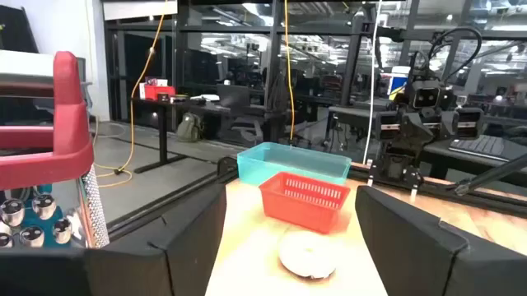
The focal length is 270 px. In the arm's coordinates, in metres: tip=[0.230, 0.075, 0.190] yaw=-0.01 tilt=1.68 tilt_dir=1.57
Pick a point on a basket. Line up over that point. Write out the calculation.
Basket: at (314, 206)
Where the gripper would land: below the image
Offset right in the image ≈ 0.091 m
Offset up in the image ≈ 0.328 m
Image right, in the arm's axes = (cos(yaw), sin(yaw)) = (cos(-0.01), sin(-0.01)) = (1.000, -0.010)
Image up, in the arm's axes = (-sin(yaw), cos(yaw)) = (0.010, 1.000)
Move = offset right * image right + offset up * image up = 0.091 * (1.000, -0.010) + 0.328 * (0.010, 1.000) = (0.094, 0.327) m
Goal = tip + move = (0.230, 0.075) + (0.094, 0.327) = (0.324, 0.402) m
Length of the move = sqrt(0.094^2 + 0.327^2) = 0.340 m
Lined up before moving (within 0.02 m)? 0.340 >= 0.02, so no
